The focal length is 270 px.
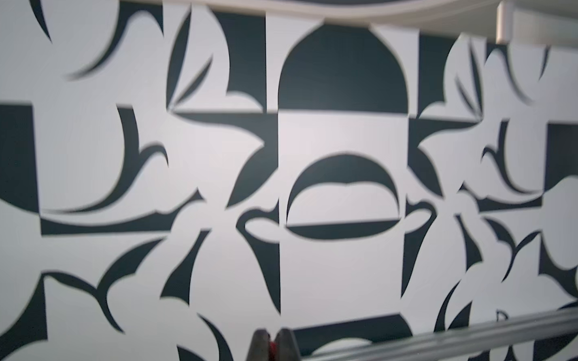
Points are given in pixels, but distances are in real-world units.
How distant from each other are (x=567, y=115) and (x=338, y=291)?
1.946 ft

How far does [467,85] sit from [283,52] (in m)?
0.351

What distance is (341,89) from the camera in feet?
1.509

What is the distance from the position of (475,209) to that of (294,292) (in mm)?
383

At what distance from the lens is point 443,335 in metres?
0.523

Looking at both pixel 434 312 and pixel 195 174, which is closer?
pixel 195 174

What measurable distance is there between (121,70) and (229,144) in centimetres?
17.3

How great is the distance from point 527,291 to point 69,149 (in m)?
0.871

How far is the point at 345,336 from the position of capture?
1.570ft

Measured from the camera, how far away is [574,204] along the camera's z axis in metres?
0.626

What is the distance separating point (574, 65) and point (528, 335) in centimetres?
52.6

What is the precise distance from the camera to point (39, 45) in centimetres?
33.5

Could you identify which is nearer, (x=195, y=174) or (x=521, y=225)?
(x=195, y=174)

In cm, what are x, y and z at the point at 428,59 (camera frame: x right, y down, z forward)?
(24.1, -19.8, 50.7)

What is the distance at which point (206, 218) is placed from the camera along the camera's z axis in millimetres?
401

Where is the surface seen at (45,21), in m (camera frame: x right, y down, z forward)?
(-0.315, -0.192, 0.337)

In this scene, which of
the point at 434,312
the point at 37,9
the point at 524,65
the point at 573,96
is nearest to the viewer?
the point at 37,9

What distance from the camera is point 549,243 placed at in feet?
1.997

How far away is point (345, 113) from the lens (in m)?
0.462

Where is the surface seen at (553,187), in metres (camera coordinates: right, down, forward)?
(0.547, 0.016, 0.607)

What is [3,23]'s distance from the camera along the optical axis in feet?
1.061

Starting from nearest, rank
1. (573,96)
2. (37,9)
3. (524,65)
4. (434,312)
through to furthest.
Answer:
1. (37,9)
2. (434,312)
3. (524,65)
4. (573,96)
